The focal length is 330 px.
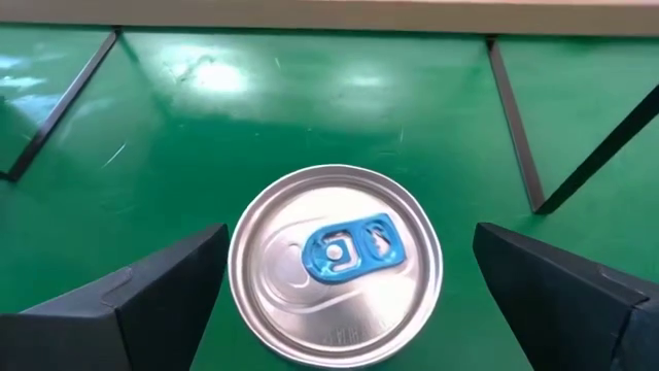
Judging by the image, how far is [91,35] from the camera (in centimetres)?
35.3

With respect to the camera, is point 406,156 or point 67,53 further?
point 67,53

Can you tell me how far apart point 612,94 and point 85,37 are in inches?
20.41

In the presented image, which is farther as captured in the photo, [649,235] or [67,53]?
[67,53]

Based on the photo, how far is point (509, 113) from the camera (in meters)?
0.282

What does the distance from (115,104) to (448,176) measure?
11.50 inches

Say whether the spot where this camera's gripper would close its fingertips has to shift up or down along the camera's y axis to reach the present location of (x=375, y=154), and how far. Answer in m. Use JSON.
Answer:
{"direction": "up", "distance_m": 0.043}

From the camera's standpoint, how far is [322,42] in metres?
0.340

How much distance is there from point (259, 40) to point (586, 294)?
348 millimetres

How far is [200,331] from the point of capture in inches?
3.49

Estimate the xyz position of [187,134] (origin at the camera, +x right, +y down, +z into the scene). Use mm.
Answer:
(-117, -43, 277)

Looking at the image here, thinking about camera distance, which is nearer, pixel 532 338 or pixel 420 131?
pixel 532 338

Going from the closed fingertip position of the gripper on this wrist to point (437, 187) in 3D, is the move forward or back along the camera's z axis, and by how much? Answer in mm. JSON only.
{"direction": "forward", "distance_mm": 136}

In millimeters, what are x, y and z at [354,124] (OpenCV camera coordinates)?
(22, -51, 279)

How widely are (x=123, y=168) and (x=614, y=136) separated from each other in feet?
1.040

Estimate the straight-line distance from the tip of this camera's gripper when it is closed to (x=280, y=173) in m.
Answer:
0.155

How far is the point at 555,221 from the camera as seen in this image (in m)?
0.229

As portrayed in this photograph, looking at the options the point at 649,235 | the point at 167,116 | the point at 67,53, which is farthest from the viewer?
the point at 67,53

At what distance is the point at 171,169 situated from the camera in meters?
0.257

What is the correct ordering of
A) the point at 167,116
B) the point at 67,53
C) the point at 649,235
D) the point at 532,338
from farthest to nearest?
the point at 67,53 → the point at 167,116 → the point at 649,235 → the point at 532,338

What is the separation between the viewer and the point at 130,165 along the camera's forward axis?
26.1cm

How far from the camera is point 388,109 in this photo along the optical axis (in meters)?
0.287

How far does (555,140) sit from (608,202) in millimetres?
60

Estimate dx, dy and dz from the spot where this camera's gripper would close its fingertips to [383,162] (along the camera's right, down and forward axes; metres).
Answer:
(0.032, -0.037, 0.149)

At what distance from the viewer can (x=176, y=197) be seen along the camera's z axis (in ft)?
0.800

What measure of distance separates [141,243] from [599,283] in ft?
0.791

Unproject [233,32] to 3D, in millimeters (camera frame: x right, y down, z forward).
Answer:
(-101, -162, 352)
